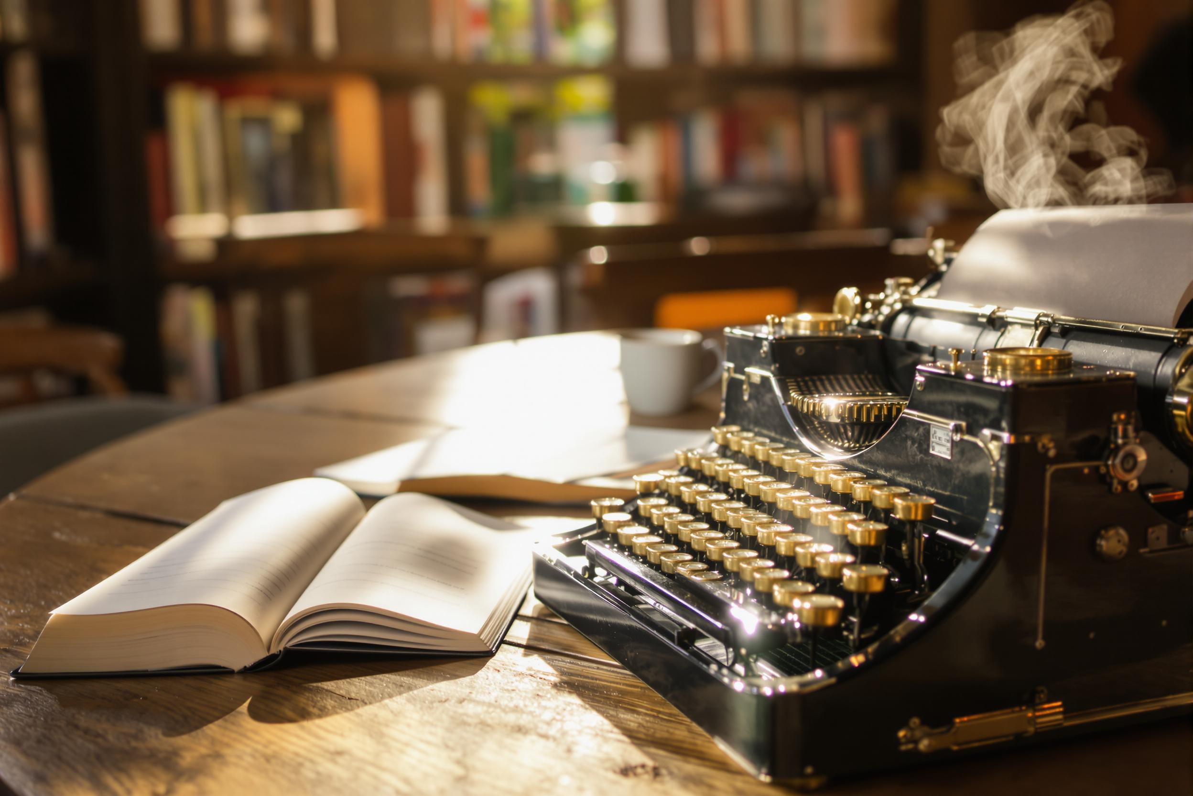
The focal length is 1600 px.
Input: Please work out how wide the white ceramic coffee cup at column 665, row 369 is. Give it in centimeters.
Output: Around 8.9 cm across.
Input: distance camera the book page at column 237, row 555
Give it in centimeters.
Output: It's roughly 92.7 cm from the lens.
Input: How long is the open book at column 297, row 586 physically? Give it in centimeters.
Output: 27.4 cm.
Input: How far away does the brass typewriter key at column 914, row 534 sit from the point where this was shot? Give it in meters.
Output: 0.813 m from the camera.
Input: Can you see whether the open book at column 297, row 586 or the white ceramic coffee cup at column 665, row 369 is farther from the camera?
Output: The more distant is the white ceramic coffee cup.
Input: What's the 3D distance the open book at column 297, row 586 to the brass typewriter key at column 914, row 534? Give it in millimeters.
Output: Roughly 360 mm.
